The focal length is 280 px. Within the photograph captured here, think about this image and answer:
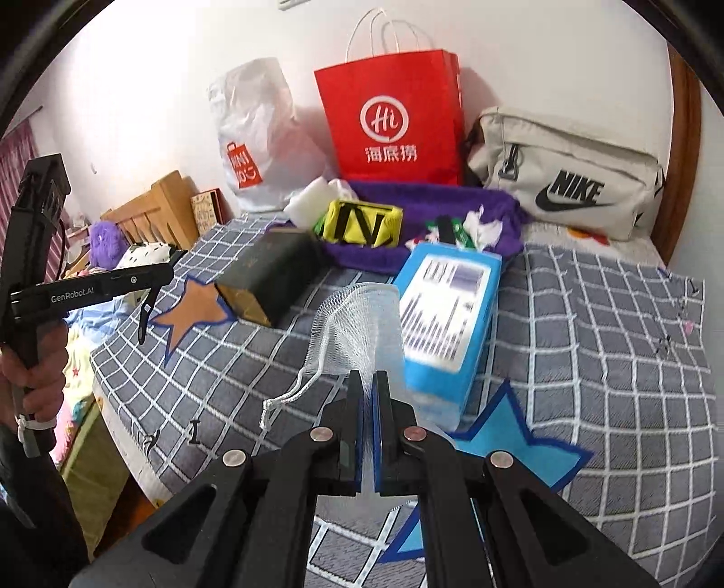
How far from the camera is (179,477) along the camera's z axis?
18.8 cm

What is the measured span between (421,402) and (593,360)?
0.178 metres

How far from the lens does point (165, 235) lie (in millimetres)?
1017

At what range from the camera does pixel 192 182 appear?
82.6cm

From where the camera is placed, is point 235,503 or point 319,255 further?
point 319,255

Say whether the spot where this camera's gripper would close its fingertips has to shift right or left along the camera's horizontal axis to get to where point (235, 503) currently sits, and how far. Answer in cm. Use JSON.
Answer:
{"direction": "left", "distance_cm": 3.3}

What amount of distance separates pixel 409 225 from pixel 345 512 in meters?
0.380

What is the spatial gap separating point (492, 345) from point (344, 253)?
0.671 feet

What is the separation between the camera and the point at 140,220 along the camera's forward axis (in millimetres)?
1022

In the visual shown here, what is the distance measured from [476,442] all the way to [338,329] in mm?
146

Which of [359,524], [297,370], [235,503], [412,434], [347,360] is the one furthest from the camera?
[297,370]

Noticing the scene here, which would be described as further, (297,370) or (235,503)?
(297,370)

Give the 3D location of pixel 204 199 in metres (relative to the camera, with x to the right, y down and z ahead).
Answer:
(-0.584, -0.386, 0.815)

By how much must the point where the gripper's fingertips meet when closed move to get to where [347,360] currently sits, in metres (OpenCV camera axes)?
(-0.011, -0.012, 0.002)

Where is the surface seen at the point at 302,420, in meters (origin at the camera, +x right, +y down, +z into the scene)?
(-0.057, 0.099, 0.226)

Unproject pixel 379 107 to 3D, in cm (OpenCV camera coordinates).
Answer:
(1.9, -33.2, 37.5)

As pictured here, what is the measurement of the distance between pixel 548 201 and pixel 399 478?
1.465 ft

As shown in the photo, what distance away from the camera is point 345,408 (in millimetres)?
92

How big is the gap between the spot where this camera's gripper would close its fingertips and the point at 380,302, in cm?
4.1

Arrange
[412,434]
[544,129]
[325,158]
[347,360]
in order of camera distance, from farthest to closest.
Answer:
1. [325,158]
2. [544,129]
3. [347,360]
4. [412,434]

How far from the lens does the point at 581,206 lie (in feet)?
1.045

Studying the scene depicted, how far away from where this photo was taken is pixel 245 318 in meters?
0.331

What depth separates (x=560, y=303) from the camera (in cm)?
25.0

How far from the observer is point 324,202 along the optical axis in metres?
0.412

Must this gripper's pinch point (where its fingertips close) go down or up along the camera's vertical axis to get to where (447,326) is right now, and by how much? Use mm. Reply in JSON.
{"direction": "up", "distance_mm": 23}

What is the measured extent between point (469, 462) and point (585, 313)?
0.277m
